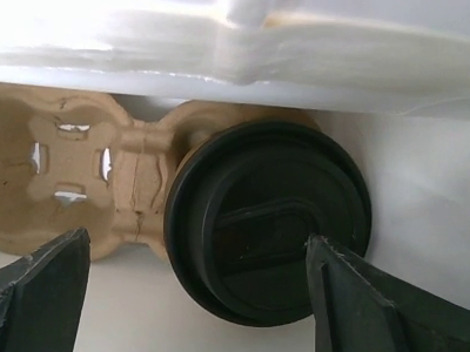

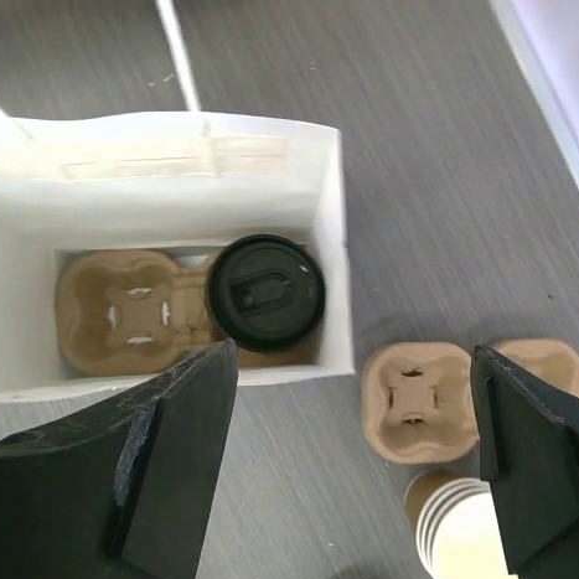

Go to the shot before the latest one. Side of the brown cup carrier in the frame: left.
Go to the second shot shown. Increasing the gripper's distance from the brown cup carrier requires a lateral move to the left.
